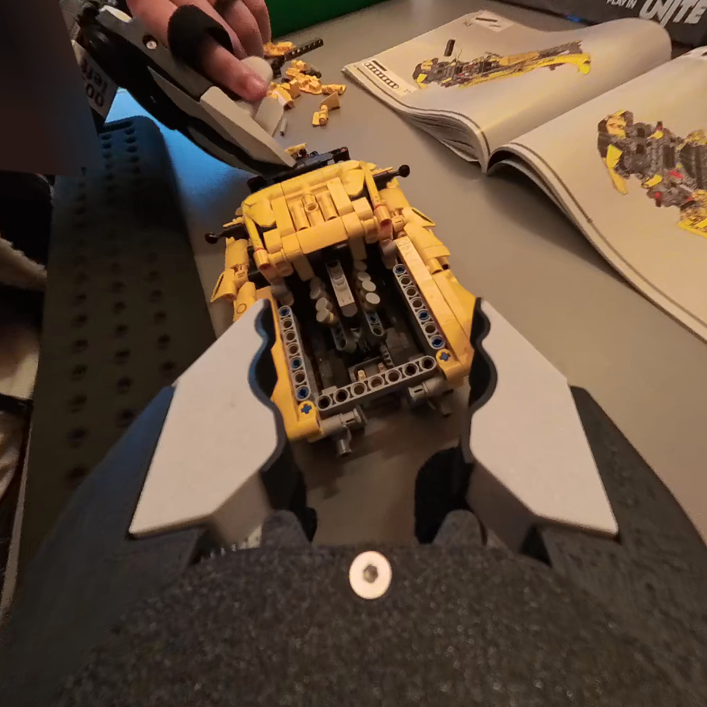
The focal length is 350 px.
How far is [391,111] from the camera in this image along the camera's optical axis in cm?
33.4

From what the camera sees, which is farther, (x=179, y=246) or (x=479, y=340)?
(x=179, y=246)

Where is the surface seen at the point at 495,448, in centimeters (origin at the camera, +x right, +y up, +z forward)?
(3.0, -2.0, 7.2)

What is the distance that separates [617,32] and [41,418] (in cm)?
49.8

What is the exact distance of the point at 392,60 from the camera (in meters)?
0.38

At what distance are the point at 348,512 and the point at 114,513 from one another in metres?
0.12

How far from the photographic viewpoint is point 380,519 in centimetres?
16.6

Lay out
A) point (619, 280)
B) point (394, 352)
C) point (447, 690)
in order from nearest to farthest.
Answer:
1. point (447, 690)
2. point (394, 352)
3. point (619, 280)

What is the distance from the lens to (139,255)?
0.873 ft

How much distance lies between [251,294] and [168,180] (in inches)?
8.98

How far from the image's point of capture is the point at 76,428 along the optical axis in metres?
0.20

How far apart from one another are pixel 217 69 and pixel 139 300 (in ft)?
0.51

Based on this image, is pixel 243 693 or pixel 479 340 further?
pixel 479 340

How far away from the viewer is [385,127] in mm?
324

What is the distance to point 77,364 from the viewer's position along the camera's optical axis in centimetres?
21.8

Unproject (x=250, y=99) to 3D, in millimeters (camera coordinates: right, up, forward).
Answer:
(-66, 167, 224)

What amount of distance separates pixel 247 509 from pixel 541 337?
7.07 inches

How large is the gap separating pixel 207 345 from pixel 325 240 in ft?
0.36

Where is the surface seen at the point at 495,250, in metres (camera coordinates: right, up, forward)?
(0.097, 0.070, 0.226)

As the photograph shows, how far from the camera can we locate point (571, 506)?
0.06 meters

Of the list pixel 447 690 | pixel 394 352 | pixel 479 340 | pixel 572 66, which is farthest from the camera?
pixel 572 66

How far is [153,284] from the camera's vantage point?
249 mm

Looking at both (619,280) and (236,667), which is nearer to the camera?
(236,667)
